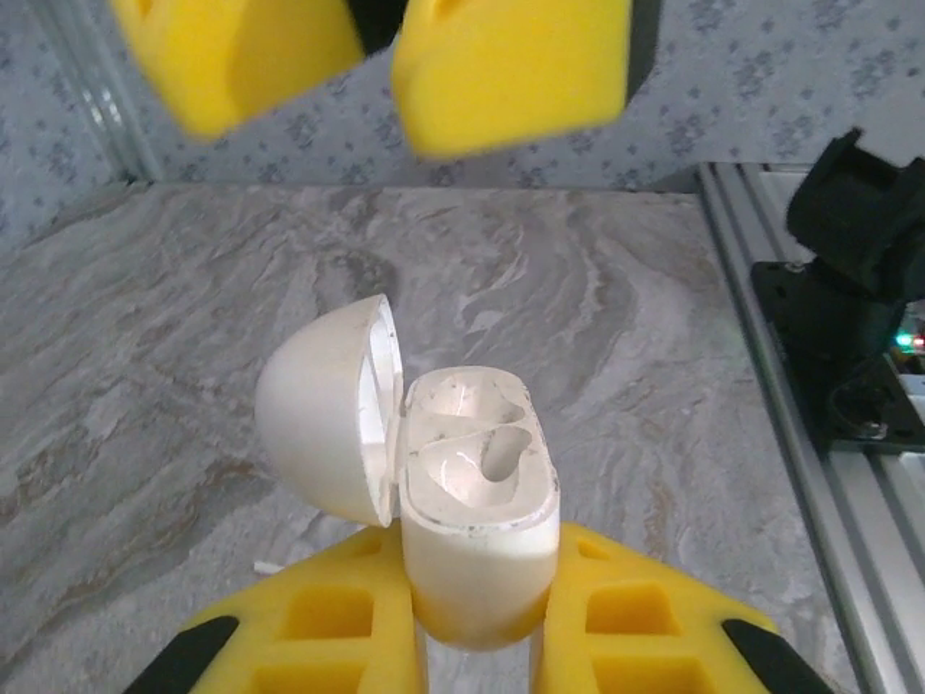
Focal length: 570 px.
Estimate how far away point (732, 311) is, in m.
0.466
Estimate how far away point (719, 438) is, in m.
0.372
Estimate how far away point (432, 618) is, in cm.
6.9
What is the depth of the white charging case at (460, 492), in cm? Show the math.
True size ≈ 4.5 cm
Edges: (304, 327), (548, 584)
Size in the image = sqrt((548 - 304)^2 + (584 - 327)^2) = 354 px
Depth = focal length * true size / size in the image = 570 * 4.5 / 354 = 7.2 cm
